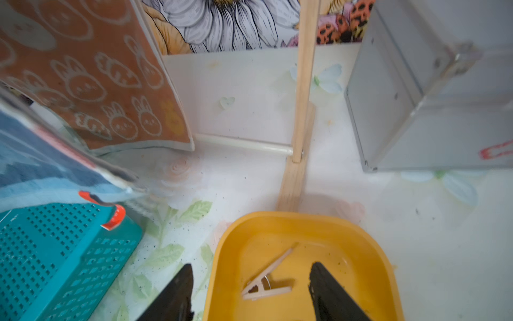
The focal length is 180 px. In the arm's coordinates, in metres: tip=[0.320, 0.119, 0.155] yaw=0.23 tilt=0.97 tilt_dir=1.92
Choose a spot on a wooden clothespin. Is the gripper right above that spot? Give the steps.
Wooden clothespin: at (270, 269)
Where the gripper would land: (272, 272)
Offset right in the picture ~ -0.002 m
Offset up in the picture ~ 0.004 m
Picture right, in the arm's axes = (cos(yaw), sin(yaw)) = (cos(0.23), sin(0.23)) = (0.974, 0.228)
Picture up, in the arm's axes = (-sin(yaw), cos(yaw)) = (-0.228, 0.974)
Move = offset right * picture right + offset up * picture up = -0.002 * (0.974, 0.228) + 0.004 * (-0.228, 0.974) = (-0.003, 0.003) m
Goal = tip + move = (0.320, 0.119) + (-0.003, 0.003) = (0.317, 0.122) m
Distance to move = sqrt((-0.003)**2 + 0.003**2) = 0.004 m
Lined up (within 0.02 m)? 0.004 < 0.02, so yes
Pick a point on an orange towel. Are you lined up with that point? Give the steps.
Orange towel: at (83, 75)
Where the gripper would land: (272, 272)
Offset right in the picture ~ -0.254 m
Offset up in the picture ~ 0.232 m
Picture right, in the arm's axes = (cos(yaw), sin(yaw)) = (cos(0.23), sin(0.23)) = (0.974, 0.228)
Picture up, in the arm's axes = (-sin(yaw), cos(yaw)) = (-0.228, 0.974)
Move = offset right * picture right + offset up * picture up = -0.254 * (0.974, 0.228) + 0.232 * (-0.228, 0.974) = (-0.300, 0.168) m
Goal = tip + move = (0.320, 0.119) + (-0.300, 0.168) = (0.020, 0.287) m
Distance to move = sqrt((-0.300)**2 + 0.168**2) = 0.344 m
Lined up (within 0.02 m)? 0.344 >= 0.02, so no
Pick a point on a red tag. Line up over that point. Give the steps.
Red tag: at (113, 218)
Where the gripper would land: (272, 272)
Offset right in the picture ~ -0.153 m
Offset up in the picture ~ 0.044 m
Picture right, in the arm's axes = (cos(yaw), sin(yaw)) = (cos(0.23), sin(0.23)) = (0.974, 0.228)
Picture up, in the arm's axes = (-sin(yaw), cos(yaw)) = (-0.228, 0.974)
Move = offset right * picture right + offset up * picture up = -0.153 * (0.974, 0.228) + 0.044 * (-0.228, 0.974) = (-0.159, 0.008) m
Goal = tip + move = (0.320, 0.119) + (-0.159, 0.008) = (0.161, 0.127) m
Distance to move = sqrt((-0.159)**2 + 0.008**2) = 0.159 m
Lined up before moving (within 0.02 m)? 0.159 >= 0.02, so no
